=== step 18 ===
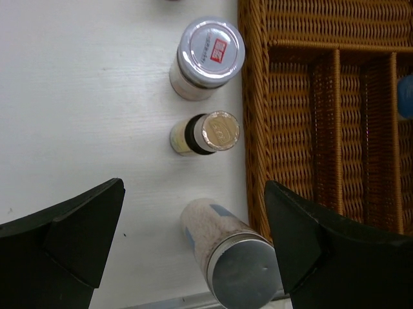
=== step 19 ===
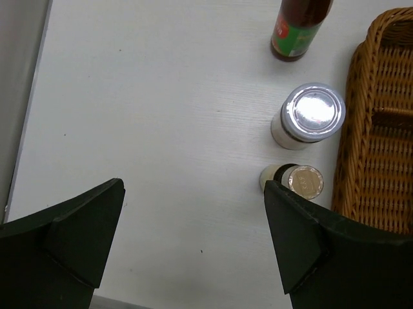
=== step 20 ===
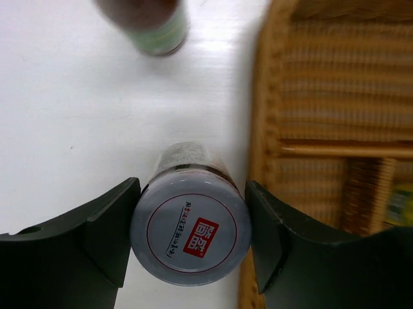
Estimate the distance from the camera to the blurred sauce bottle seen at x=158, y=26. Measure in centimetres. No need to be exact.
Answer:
14
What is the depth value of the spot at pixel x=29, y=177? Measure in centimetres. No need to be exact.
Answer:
25
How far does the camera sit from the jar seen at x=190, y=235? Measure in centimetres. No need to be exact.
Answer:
12
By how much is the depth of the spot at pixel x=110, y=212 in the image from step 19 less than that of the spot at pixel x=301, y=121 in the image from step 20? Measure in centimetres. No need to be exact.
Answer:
11
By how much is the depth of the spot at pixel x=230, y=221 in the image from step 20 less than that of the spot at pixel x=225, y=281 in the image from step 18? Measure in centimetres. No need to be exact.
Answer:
6
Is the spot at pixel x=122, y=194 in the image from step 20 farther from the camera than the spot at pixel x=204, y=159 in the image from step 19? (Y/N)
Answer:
N
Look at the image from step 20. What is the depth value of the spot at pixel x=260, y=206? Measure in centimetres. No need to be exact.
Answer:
11
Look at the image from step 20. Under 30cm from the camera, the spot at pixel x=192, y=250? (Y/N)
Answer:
Y
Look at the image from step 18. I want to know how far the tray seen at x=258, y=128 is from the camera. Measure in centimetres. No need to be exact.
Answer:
28
